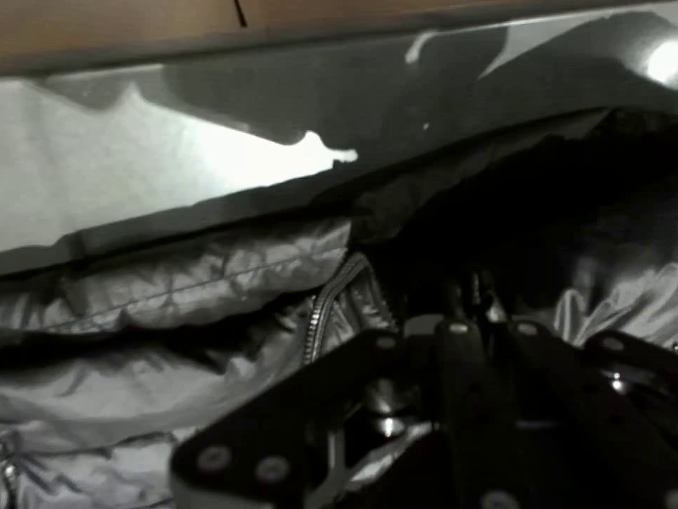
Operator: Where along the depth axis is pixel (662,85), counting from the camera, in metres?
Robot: About 0.224 metres.
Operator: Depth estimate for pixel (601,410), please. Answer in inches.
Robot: About 3.5 inches.
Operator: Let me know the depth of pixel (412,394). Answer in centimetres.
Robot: About 12.2 centimetres.
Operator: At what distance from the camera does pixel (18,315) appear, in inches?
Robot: About 9.3 inches.
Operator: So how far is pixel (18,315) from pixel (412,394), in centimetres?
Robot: About 19.6 centimetres.
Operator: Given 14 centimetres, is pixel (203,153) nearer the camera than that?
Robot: No.
